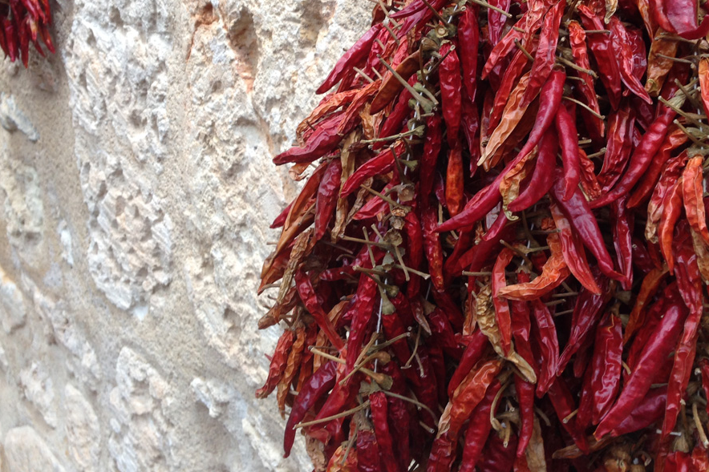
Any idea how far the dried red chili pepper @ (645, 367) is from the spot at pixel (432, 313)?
0.181 m
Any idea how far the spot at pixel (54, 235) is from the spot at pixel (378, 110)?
1.177 m
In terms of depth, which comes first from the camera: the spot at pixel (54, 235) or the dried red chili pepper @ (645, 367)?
the dried red chili pepper @ (645, 367)
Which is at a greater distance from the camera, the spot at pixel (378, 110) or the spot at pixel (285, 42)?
the spot at pixel (285, 42)
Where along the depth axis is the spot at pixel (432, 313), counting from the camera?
0.761 m
